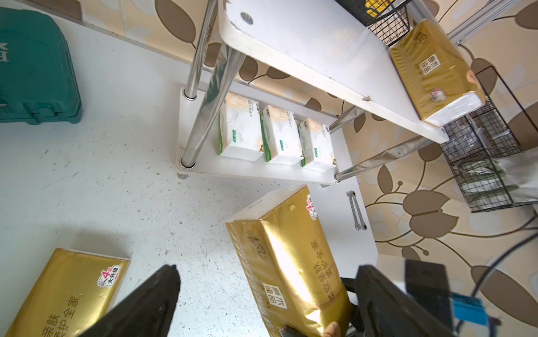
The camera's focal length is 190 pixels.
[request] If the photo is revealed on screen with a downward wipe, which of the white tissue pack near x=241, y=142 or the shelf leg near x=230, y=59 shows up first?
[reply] the shelf leg
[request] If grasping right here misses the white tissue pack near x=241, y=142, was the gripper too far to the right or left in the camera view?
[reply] right
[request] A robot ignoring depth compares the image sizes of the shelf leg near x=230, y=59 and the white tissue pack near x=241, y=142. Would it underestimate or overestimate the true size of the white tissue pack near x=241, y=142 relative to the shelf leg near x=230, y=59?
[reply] underestimate
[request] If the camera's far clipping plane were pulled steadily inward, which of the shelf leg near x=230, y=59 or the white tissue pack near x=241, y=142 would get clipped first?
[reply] the white tissue pack
